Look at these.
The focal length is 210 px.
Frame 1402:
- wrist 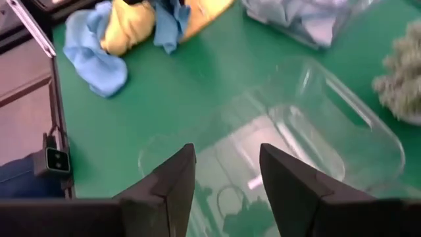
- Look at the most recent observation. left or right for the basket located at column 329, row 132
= right
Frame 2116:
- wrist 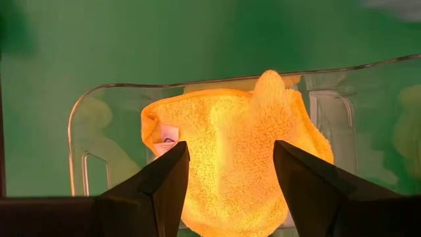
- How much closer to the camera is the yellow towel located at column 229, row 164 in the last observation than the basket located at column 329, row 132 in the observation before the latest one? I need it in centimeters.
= 16.7
